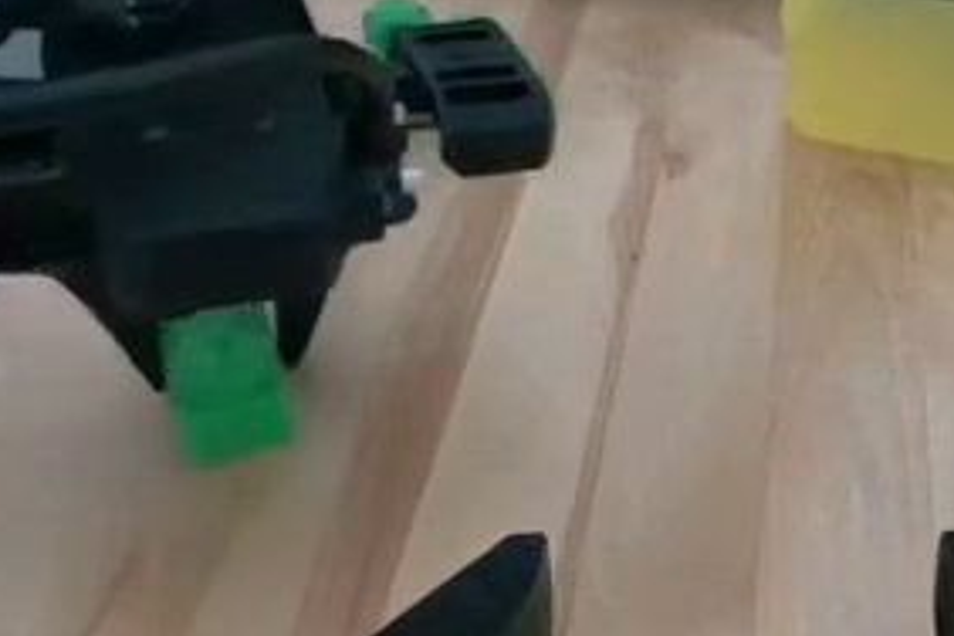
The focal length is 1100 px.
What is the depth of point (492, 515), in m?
0.296
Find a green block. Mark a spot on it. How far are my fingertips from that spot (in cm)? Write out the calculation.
Where the fingertips would meet: at (740, 577), depth ≈ 10.9 cm
Green block: at (228, 397), depth ≈ 29.9 cm
Forward = object depth - fingertip depth = 29.9 - 10.9 = 19.0 cm
Right of the fingertips ≈ -12.1 cm
Down from the fingertips ≈ -1.6 cm
Distance = √(forward² + right² + down²) = √(19.0² + (-12.1)² + (-1.6)²) = 22.6 cm
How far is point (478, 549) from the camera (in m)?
0.288
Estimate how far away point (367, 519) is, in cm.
29.5
